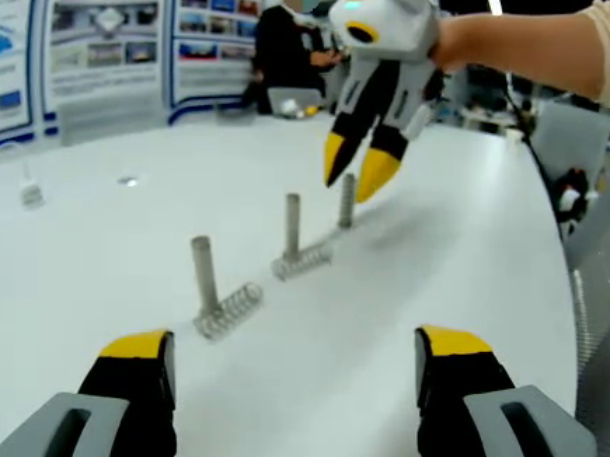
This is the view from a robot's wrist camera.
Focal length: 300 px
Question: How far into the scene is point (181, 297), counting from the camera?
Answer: Maybe 201 millimeters.

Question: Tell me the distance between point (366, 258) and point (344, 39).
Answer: I get 194 millimeters.

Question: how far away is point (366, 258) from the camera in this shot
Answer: Somewhere near 265 millimeters.

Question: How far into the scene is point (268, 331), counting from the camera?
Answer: Close to 181 millimeters.

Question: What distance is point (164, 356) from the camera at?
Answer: 86 millimeters, roughly.

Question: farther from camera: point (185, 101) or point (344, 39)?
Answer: Point (185, 101).

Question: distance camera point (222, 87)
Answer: 2213 millimeters or so.

